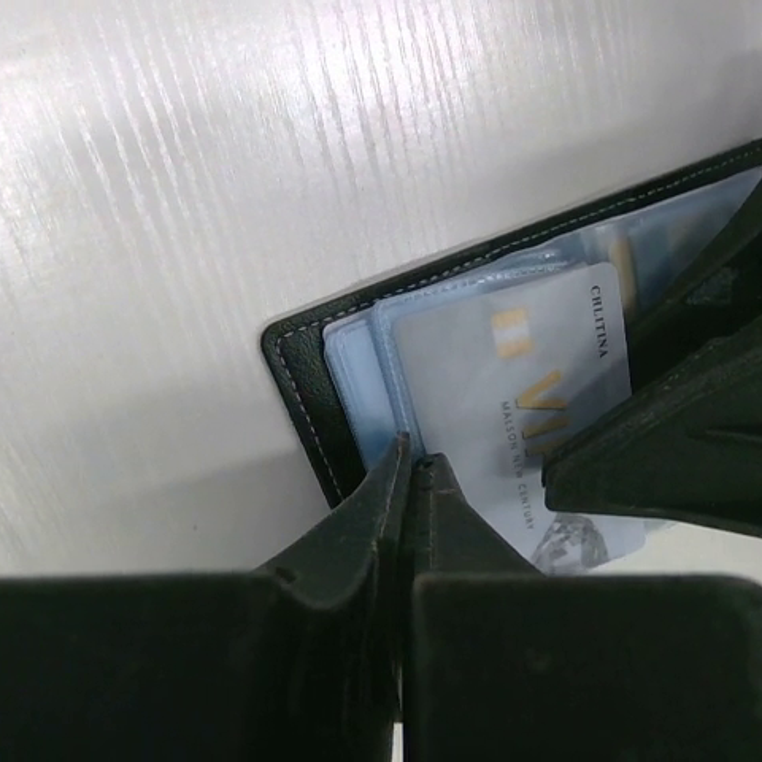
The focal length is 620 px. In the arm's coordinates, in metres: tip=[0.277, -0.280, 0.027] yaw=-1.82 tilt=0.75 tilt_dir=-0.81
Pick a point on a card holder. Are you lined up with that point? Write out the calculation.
Card holder: pixel (292, 342)
Where the gripper would land if lowered straight down: (405, 452)
Gap right in the picture ~ -0.027 m
Gap up in the picture ~ 0.031 m
Picture right, in the arm's axes = (cos(yaw), sin(yaw)) = (cos(-1.82), sin(-1.82)) = (-0.247, -0.969)
Picture up, in the arm's axes = (-sin(yaw), cos(yaw)) = (0.969, -0.247)
Move = gap right * picture right + gap up * picture up = -0.027 * (-0.247, -0.969) + 0.031 * (0.969, -0.247) = (0.037, 0.019) m
New position = tip + move = (0.277, -0.280) + (0.037, 0.019) = (0.314, -0.261) m
Length of the move = sqrt(0.037**2 + 0.019**2) = 0.042 m
Lined up (within 0.02 m)? 0.042 >= 0.02, so no
